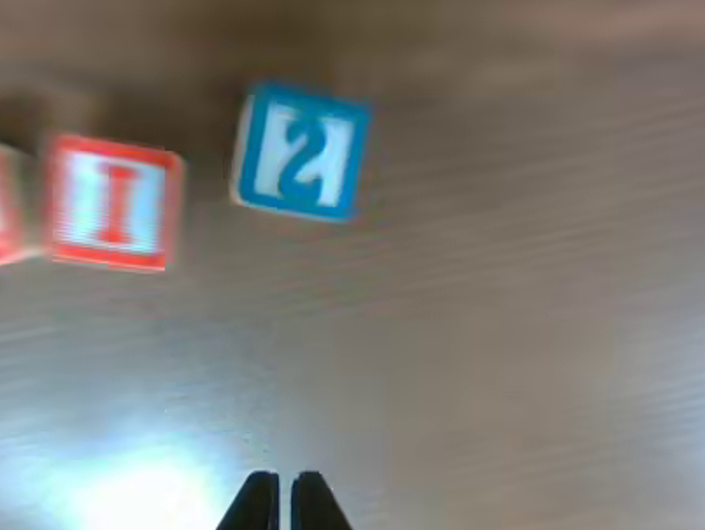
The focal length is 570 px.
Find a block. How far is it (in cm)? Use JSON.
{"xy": [302, 130], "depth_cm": 13.9}
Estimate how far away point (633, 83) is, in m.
0.185
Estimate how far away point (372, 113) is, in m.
0.173
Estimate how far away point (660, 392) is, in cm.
20.8
